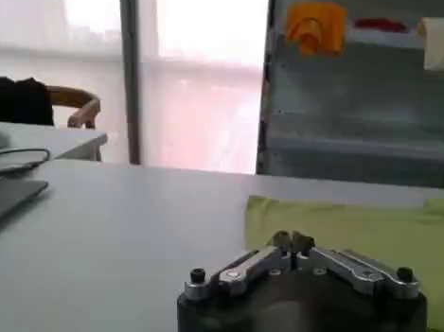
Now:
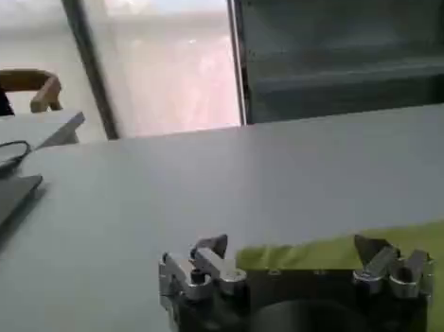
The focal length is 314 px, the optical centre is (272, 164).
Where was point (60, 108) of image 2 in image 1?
[93, 127]
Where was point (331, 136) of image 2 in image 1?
[323, 198]
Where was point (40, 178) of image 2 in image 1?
[46, 184]
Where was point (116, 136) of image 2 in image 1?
[138, 163]
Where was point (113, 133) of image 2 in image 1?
[136, 160]
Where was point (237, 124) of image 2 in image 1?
[252, 173]
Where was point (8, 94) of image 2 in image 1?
[53, 107]
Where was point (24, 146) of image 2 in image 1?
[45, 154]
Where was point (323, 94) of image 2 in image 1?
[339, 159]
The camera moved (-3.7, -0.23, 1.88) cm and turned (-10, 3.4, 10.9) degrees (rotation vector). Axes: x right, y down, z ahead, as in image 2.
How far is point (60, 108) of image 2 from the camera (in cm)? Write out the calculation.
Same point in image 1: (93, 127)
Lens distortion: small
With the camera's turn undone = (93, 127) rotated by (10, -3.4, -10.9) degrees = (53, 107)
Disparity in x = 53 - 60 = -7 px, too small to triangulate
Estimated depth ~ 122.5 cm
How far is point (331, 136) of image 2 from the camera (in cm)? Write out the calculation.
Same point in image 1: (323, 198)
Lens distortion: small
With the camera's turn undone = (323, 198) rotated by (10, -3.4, -10.9) degrees = (304, 135)
Disparity in x = 304 - 331 = -27 px
Pixels from centre = 304 - 272 = 32 px
Depth = (focal length * move right - pixels from centre * move ahead) / disparity = (314 * (-3.7) - 32 * 1.88) / (-27) = (-1161.8 - 60.16) / (-27) = -1221.96 / (-27) = 45.3 cm
